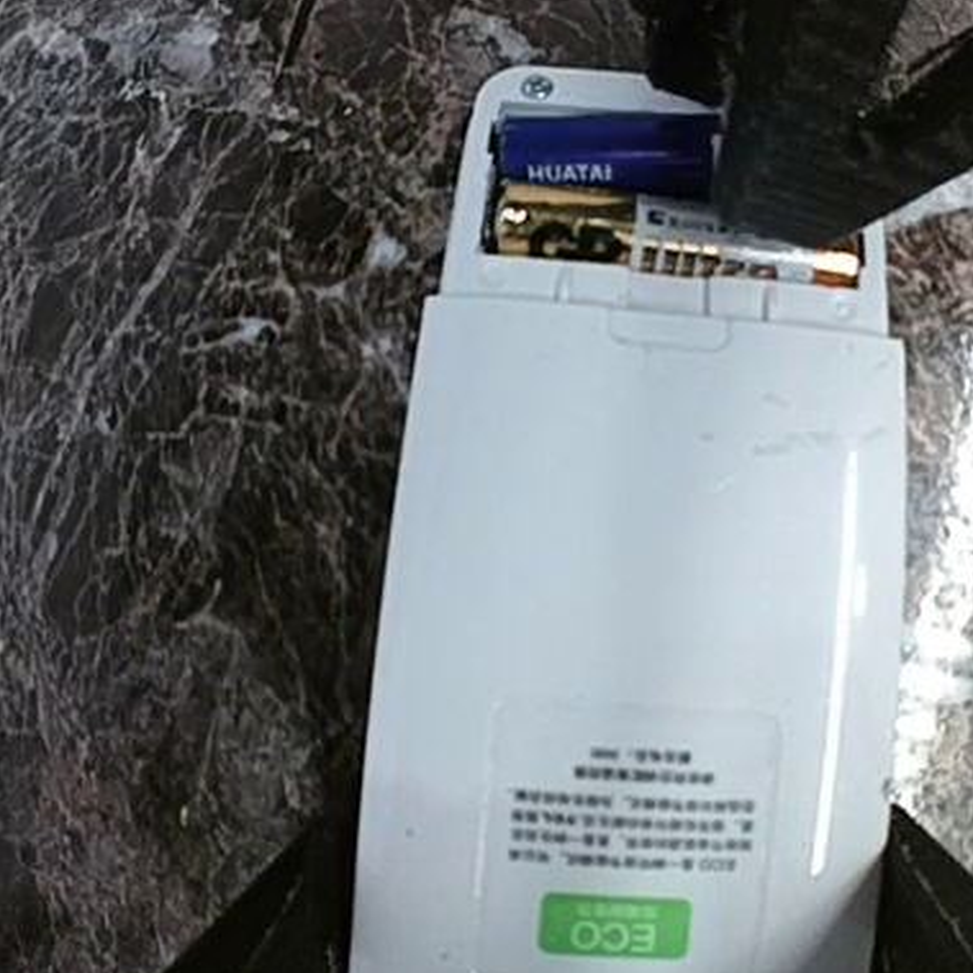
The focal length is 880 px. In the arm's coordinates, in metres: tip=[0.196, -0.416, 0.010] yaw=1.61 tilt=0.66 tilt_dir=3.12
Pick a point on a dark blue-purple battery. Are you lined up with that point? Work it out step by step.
Dark blue-purple battery: pixel (630, 152)
Going straight down, the gripper lands at: (610, 860)
Gap right in the image ~ 0.003 m
Gap up in the image ~ 0.082 m
Image right, in the arm's axes = (cos(yaw), sin(yaw)) = (cos(1.61), sin(1.61)) = (-0.039, 0.999)
Image up, in the arm's axes = (-sin(yaw), cos(yaw)) = (-0.999, -0.039)
Move = gap right * image right + gap up * image up = 0.003 * (-0.039, 0.999) + 0.082 * (-0.999, -0.039) = (-0.082, 0.000) m
Goal = tip + move = (0.196, -0.416) + (-0.082, 0.000) = (0.114, -0.416) m
Distance to move = sqrt((-0.082)**2 + 0.000**2) = 0.082 m
Lined up (within 0.02 m)? 0.082 >= 0.02, so no
